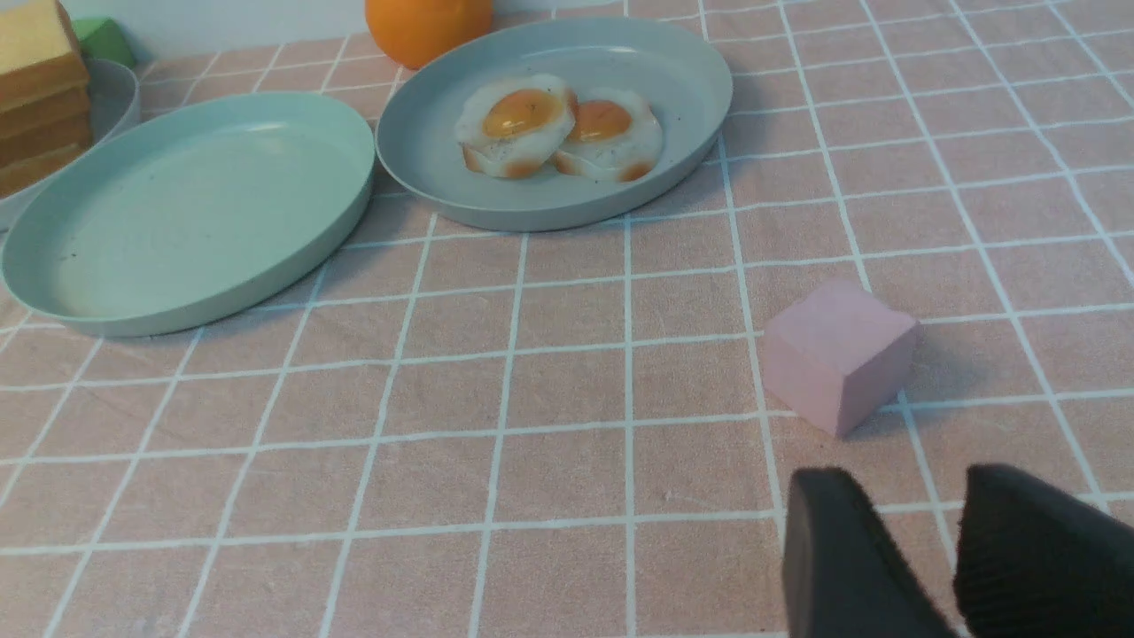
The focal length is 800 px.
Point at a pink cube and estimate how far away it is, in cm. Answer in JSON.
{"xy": [840, 339], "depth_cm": 25.7}
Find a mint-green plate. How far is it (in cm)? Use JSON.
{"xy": [202, 209], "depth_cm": 42.8}
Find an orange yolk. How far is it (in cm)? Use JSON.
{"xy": [529, 107], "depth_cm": 42.3}
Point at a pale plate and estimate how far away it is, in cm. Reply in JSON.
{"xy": [643, 56], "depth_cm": 46.7}
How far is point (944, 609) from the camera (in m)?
0.228
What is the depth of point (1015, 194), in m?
0.346
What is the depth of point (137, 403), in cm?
33.4
